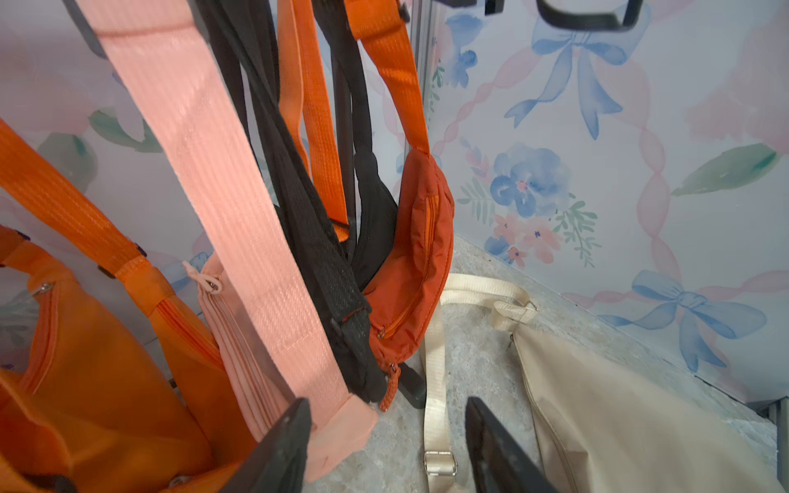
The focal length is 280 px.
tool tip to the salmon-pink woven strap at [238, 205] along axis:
7.8 cm.
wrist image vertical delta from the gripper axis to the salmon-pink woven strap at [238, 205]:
4.2 cm up.
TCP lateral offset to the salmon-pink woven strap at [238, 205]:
7.9 cm left.
